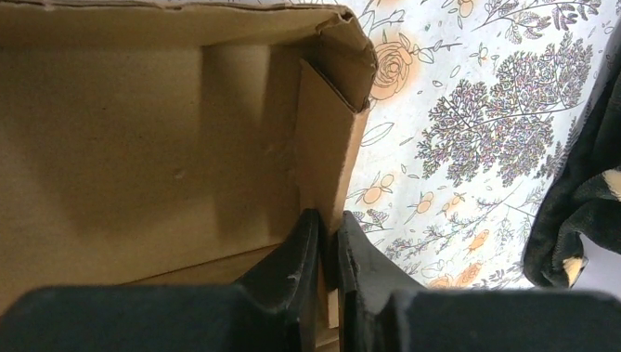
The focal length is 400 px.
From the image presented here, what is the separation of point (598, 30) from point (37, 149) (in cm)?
30.6

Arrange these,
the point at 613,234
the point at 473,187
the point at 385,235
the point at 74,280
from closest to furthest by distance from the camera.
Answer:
the point at 74,280, the point at 385,235, the point at 473,187, the point at 613,234

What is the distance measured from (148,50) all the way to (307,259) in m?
0.07

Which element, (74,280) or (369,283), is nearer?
(369,283)

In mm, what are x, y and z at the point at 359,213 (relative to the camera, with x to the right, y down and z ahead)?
(27, 20, 214)

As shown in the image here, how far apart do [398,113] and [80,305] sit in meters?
0.17

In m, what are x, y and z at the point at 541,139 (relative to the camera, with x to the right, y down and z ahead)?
(0.166, -0.026, 0.278)

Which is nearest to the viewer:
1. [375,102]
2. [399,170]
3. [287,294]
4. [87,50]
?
[287,294]

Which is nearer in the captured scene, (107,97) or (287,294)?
(287,294)

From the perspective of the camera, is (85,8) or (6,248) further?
(6,248)

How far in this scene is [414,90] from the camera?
0.19 metres

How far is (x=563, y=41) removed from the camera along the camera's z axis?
0.23 m

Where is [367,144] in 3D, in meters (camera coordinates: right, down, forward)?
(0.027, -0.015, 0.191)

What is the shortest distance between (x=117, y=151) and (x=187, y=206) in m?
0.03

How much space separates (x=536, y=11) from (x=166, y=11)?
7.90 inches

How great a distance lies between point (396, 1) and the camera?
159mm

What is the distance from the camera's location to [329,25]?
0.10 meters

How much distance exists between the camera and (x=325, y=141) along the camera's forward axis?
5.02 inches

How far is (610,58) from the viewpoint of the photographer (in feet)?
0.89

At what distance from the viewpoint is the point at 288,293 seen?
2.98 inches

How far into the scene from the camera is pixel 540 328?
0.03 meters

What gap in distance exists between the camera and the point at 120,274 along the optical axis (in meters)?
0.15

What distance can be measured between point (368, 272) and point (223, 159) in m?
0.08
